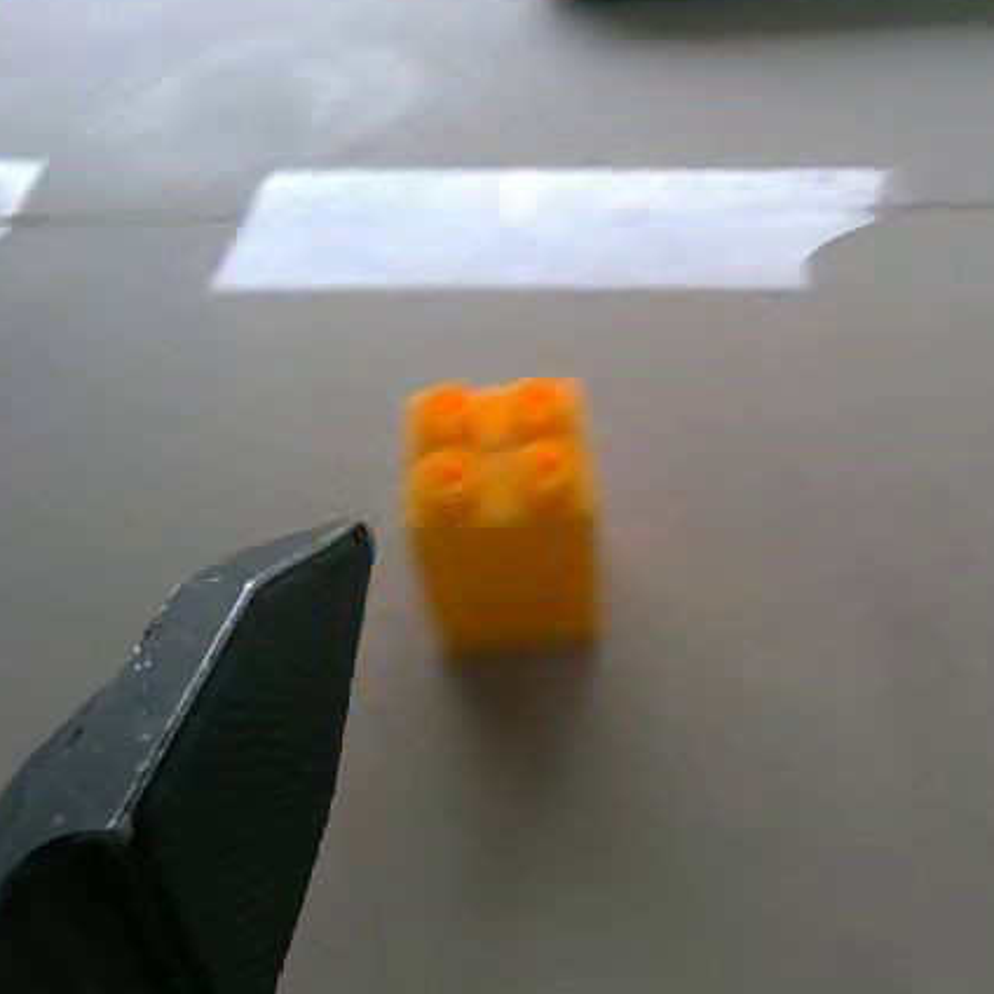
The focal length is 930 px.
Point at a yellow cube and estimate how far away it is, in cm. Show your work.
Position in the image: (500, 484)
Edge pixels: (404, 521), (593, 509)
Apparent size = √((593 − 404)² + (521 − 509)²) = 189 px
Real size ≈ 3.1 cm
Distance = focal length × real size / apparent size = 930 × 3.1 / 189 = 15.3 cm
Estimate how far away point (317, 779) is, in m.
0.08
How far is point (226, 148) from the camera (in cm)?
30.9
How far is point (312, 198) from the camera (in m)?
0.29
